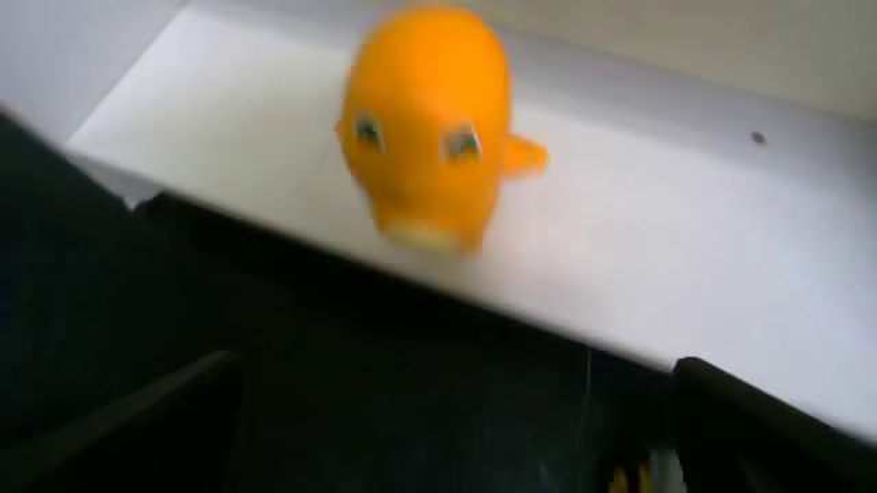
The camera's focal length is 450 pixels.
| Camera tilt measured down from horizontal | 66° |
